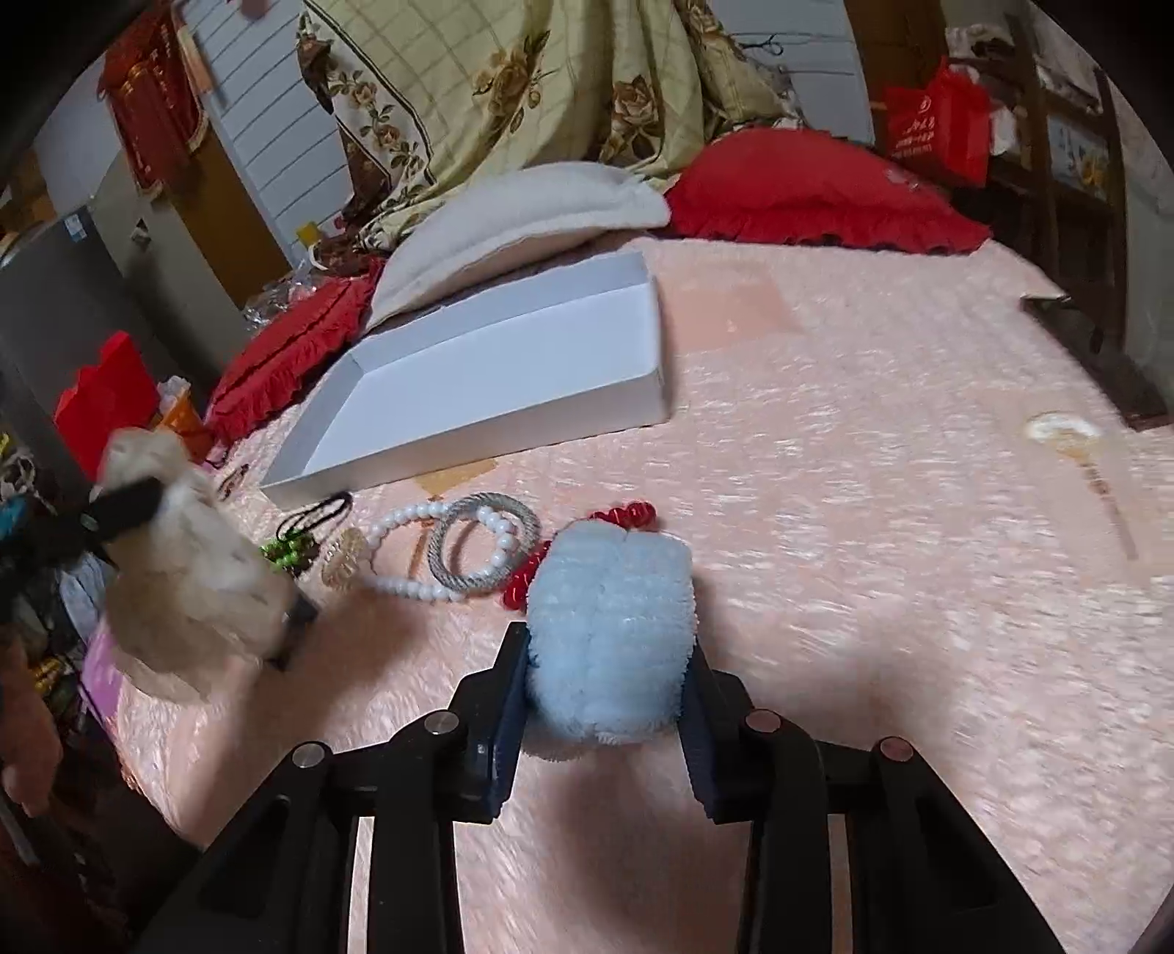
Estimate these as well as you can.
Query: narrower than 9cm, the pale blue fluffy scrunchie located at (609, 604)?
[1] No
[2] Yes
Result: [2] Yes
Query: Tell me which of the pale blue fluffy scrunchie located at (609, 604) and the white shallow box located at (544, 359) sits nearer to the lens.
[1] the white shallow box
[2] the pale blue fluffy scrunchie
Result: [2] the pale blue fluffy scrunchie
